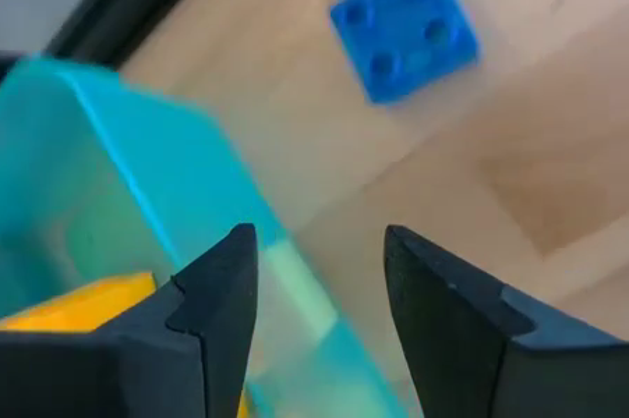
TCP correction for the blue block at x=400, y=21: Right by 2 centimeters / up by 5 centimeters.
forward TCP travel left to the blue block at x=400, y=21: 3 centimeters.
